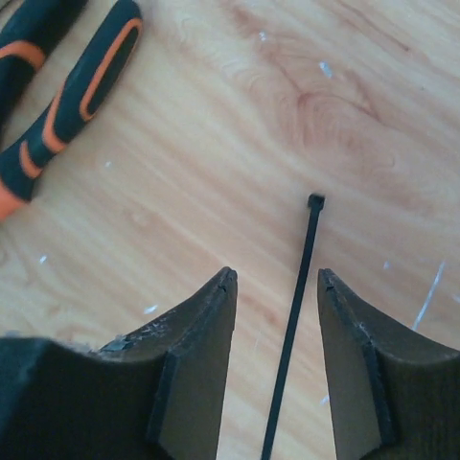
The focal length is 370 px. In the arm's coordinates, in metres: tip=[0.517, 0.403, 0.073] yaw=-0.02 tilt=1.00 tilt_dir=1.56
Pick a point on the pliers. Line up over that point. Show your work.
Pliers: pixel (6, 176)
Spot straight below the gripper: (267, 277)
Offset right in the image ≈ -0.128 m
Offset up in the image ≈ 0.048 m
Image right, in the arm's axes = (cos(yaw), sin(yaw)) = (cos(-0.02), sin(-0.02)) = (1.000, -0.020)
Image up, in the arm's axes = (-sin(yaw), cos(yaw)) = (0.020, 1.000)
Move = offset right * image right + offset up * image up = -0.128 * (1.000, -0.020) + 0.048 * (0.020, 1.000) = (-0.127, 0.051) m
New position = tip + move = (0.517, 0.403) + (-0.127, 0.051) = (0.390, 0.454) m
Distance to move = sqrt((-0.127)^2 + 0.051^2) = 0.137 m
Lined up already (within 0.02 m)? 0.137 >= 0.02, so no
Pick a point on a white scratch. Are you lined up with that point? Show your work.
White scratch: pixel (438, 277)
Spot straight below the gripper: (267, 277)
Offset right in the image ≈ 0.090 m
Offset up in the image ≈ 0.000 m
Image right, in the arm's axes = (cos(yaw), sin(yaw)) = (cos(-0.02), sin(-0.02)) = (1.000, -0.020)
Image up, in the arm's axes = (-sin(yaw), cos(yaw)) = (0.020, 1.000)
Move = offset right * image right + offset up * image up = 0.090 * (1.000, -0.020) + 0.000 * (0.020, 1.000) = (0.090, -0.002) m
New position = tip + move = (0.517, 0.403) + (0.090, -0.002) = (0.607, 0.401) m
Distance to move = sqrt(0.090^2 + (-0.002)^2) = 0.090 m
Lined up (within 0.02 m)? 0.090 >= 0.02, so no
